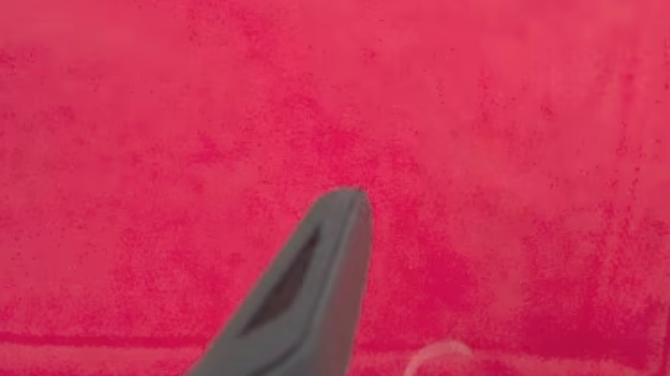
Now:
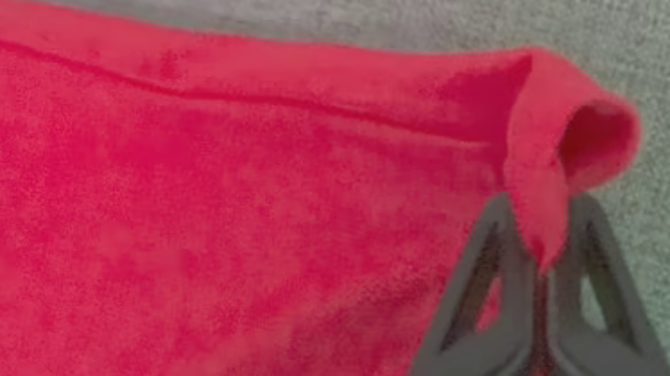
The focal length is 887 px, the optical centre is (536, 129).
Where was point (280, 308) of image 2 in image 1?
out of view
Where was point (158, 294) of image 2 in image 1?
out of view
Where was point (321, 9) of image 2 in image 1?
out of view
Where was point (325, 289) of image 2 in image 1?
out of view
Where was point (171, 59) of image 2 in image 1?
out of view
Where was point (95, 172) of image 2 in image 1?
out of view
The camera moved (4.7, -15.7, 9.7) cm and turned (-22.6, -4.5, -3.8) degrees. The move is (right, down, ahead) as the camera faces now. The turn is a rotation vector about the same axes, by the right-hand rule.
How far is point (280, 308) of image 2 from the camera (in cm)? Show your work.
Match in image 1: out of view, so can't triangulate
Depth by eye ≈ 10.9 cm
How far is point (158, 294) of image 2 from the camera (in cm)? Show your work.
Match in image 1: out of view, so can't triangulate
Depth by eye ≈ 10.9 cm
